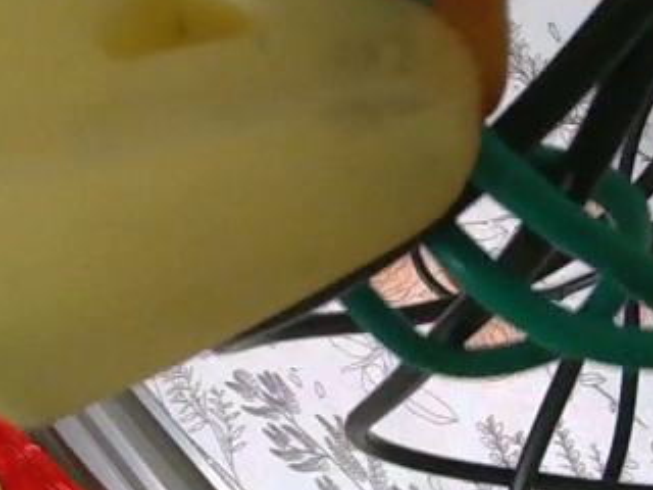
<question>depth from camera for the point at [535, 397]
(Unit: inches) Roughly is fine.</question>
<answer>About 9 inches</answer>
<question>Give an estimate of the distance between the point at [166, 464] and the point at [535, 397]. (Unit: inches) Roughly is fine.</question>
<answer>About 6 inches</answer>
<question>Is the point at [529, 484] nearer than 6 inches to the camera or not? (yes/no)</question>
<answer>No</answer>
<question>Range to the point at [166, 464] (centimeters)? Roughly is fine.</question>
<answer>About 31 centimeters</answer>
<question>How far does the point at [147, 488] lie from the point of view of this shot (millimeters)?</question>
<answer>About 320 millimeters</answer>
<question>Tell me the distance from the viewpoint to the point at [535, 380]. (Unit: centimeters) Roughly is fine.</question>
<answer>About 22 centimeters</answer>
